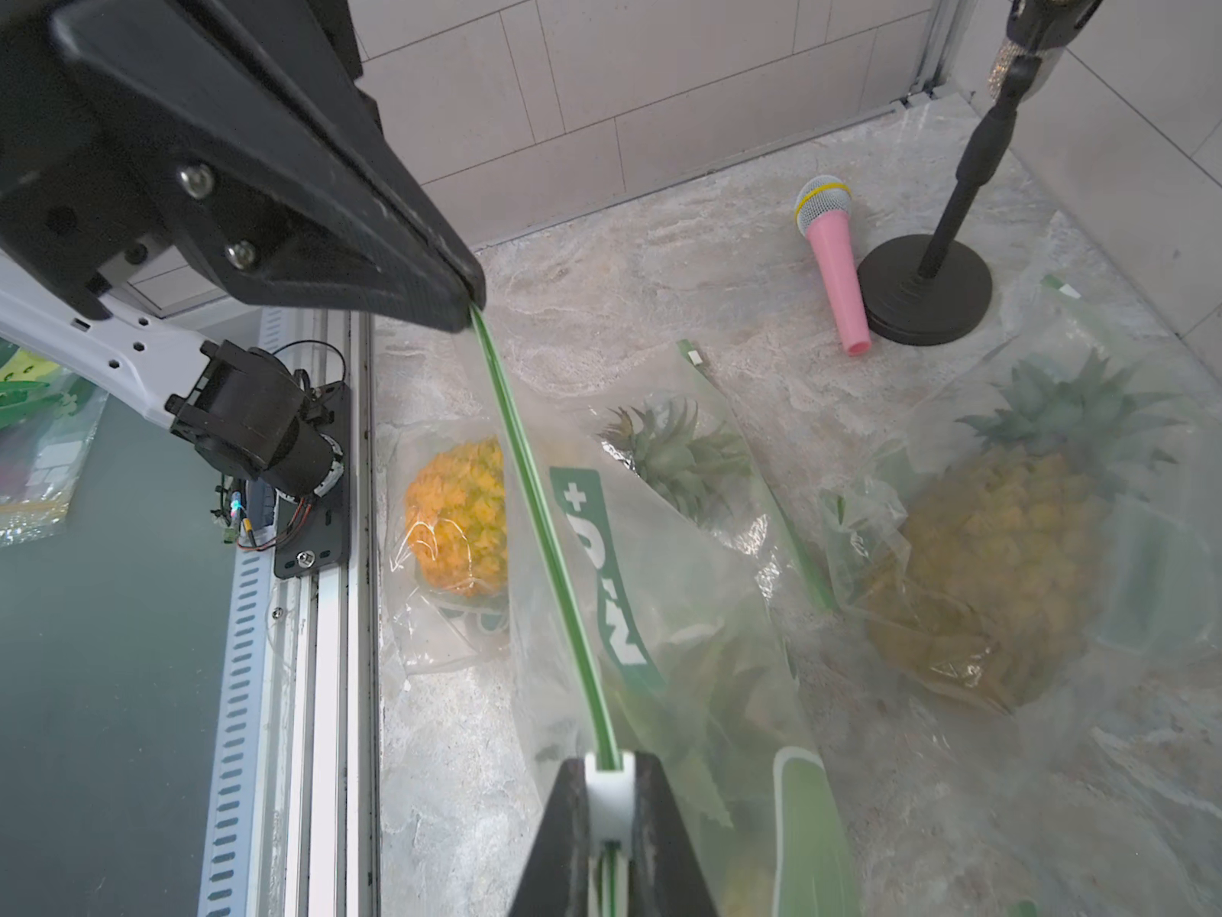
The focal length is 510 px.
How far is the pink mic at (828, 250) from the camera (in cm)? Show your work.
True size ≈ 16.2 cm
Endpoints: (818, 176), (841, 346)
Size in pixels = √((841 − 818)² + (346 − 176)²) = 172 px
Depth = focal length × true size / size in pixels = 510 × 16.2 / 172 = 48.0 cm
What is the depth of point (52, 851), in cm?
42.4
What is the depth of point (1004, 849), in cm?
31.9
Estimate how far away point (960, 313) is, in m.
0.459
